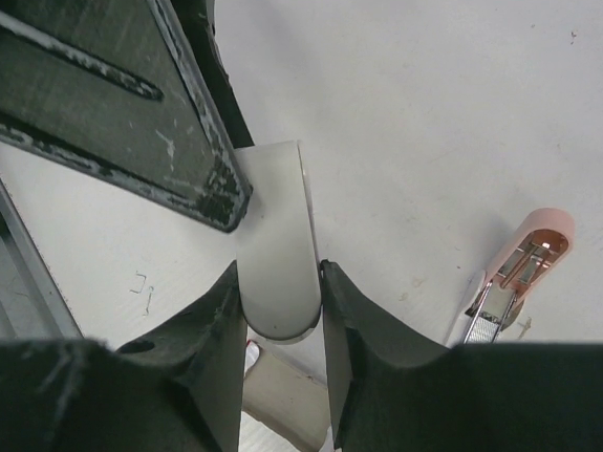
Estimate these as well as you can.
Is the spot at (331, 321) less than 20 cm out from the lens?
Yes.
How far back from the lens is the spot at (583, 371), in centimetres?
3.4 cm.
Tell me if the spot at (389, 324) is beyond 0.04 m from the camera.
Yes.
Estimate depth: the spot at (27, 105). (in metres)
0.095 m.
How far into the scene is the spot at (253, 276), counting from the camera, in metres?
0.114 m.
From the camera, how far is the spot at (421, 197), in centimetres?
27.8 cm.
